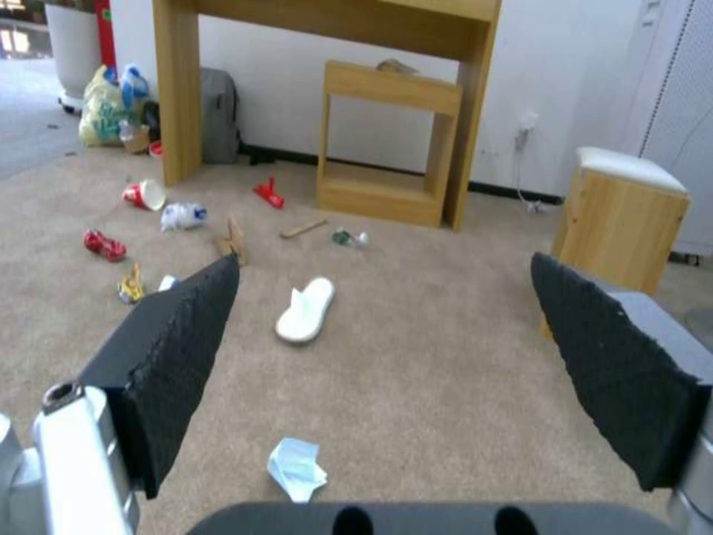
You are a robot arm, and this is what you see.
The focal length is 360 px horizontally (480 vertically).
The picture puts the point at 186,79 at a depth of 169.1 cm.
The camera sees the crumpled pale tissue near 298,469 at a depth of 60.1 cm.
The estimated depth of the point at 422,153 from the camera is 220.1 cm.
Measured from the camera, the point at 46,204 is 131.2 cm away.
